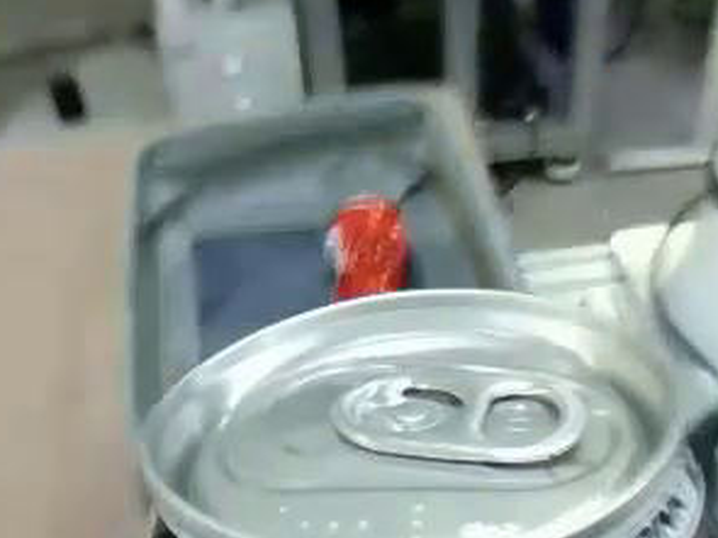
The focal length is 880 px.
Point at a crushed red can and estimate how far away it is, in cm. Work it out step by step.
Pixel: (368, 244)
Edges: (326, 252), (408, 238)
Size in pixels = sqrt((408 - 326)^2 + (252 - 238)^2) = 83 px
Physical size ≈ 5.4 cm
Depth = focal length * physical size / size in pixels = 880 * 5.4 / 83 = 57.3 cm
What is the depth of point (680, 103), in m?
2.163
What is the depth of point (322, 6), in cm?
159.6
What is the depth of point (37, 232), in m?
0.679
